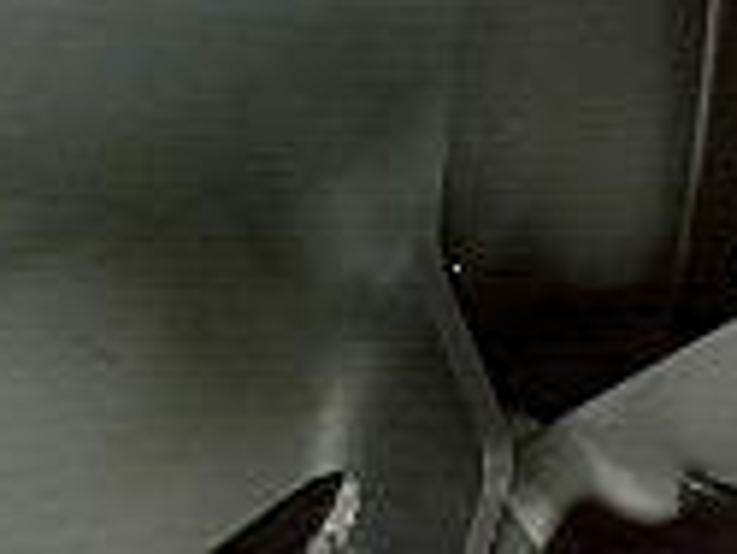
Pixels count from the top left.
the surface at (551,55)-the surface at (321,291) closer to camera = The surface at (321,291).
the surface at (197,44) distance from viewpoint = 123 millimeters.
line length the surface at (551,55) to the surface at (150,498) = 213 millimeters.
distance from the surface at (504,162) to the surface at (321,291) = 104 millimeters.
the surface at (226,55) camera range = 127 millimeters.
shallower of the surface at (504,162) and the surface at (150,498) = The surface at (150,498).
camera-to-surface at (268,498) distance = 163 millimeters.
